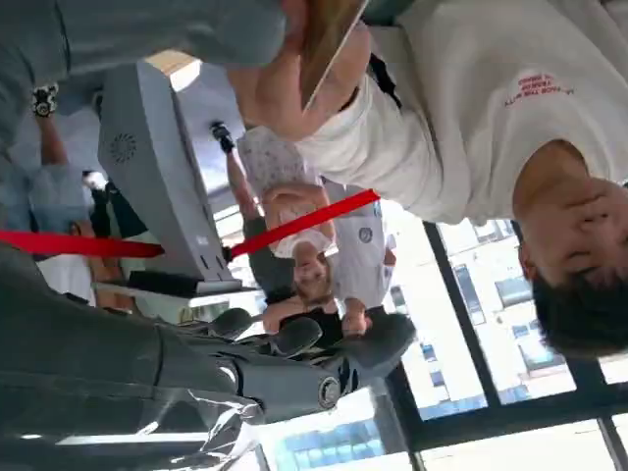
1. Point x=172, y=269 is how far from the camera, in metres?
roughly 1.246 m
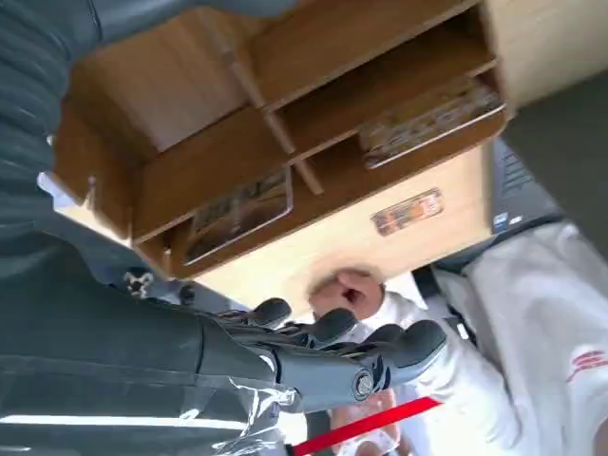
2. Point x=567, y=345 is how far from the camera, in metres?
roughly 0.821 m
